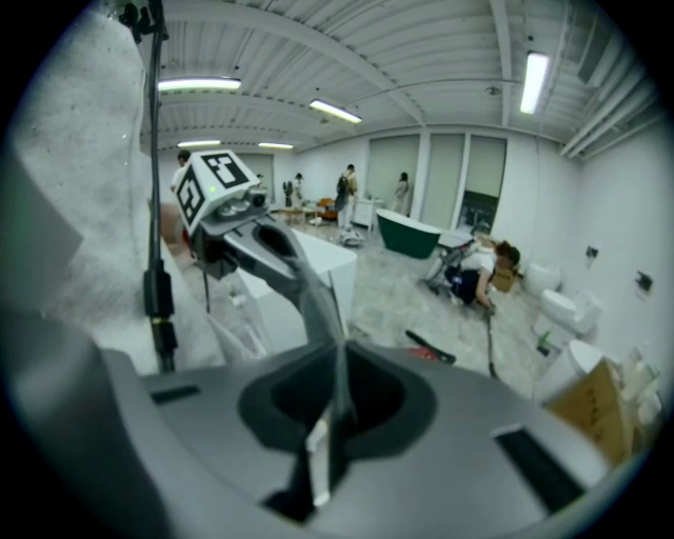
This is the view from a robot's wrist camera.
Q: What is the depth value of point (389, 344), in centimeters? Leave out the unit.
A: 110.3
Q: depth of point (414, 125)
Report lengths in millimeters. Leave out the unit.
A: 2857
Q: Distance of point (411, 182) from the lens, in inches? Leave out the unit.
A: 139.9
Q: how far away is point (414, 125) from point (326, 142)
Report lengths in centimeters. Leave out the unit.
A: 315.4
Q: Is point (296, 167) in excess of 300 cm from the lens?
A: yes
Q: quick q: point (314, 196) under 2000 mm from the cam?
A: no
